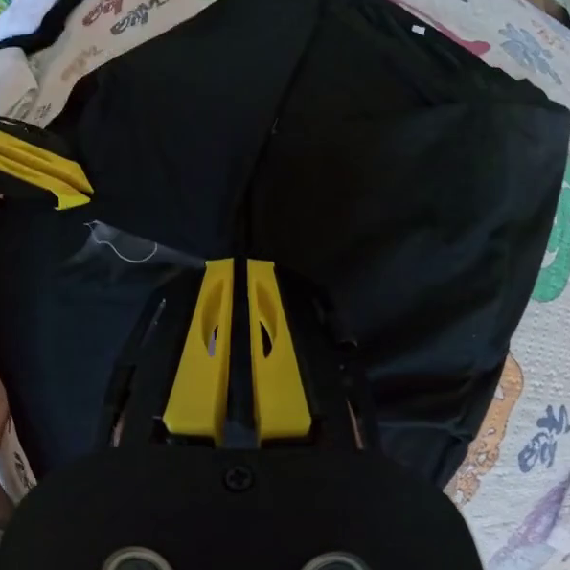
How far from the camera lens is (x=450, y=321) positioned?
0.156 meters

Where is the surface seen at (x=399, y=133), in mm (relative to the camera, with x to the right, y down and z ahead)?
(83, -102, 163)

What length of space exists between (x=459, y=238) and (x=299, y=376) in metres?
0.148

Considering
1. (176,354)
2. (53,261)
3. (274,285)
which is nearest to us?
(176,354)

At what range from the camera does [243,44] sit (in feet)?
0.586

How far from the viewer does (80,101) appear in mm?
194

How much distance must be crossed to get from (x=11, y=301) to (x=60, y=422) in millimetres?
156

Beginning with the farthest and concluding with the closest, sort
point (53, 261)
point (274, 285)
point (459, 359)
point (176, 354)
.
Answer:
point (53, 261) → point (459, 359) → point (274, 285) → point (176, 354)

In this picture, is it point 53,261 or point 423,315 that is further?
point 53,261

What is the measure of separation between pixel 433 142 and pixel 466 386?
164 mm

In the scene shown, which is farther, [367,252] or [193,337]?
[367,252]

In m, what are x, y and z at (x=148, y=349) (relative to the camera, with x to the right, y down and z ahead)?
(-0.041, 0.020, 0.073)

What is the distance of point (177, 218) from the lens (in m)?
0.177

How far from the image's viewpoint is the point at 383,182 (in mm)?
163

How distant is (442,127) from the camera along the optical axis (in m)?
0.158

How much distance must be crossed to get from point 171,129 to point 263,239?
4.82 inches

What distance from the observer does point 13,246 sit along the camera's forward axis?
0.208 m

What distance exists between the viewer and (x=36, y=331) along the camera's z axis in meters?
0.196

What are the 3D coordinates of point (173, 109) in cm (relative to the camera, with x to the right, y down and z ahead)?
(-8.8, -14.6, 18.2)

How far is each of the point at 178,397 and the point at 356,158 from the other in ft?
0.559

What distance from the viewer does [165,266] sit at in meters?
0.178

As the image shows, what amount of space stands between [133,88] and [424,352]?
0.327 metres

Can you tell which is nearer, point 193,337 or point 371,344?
point 193,337
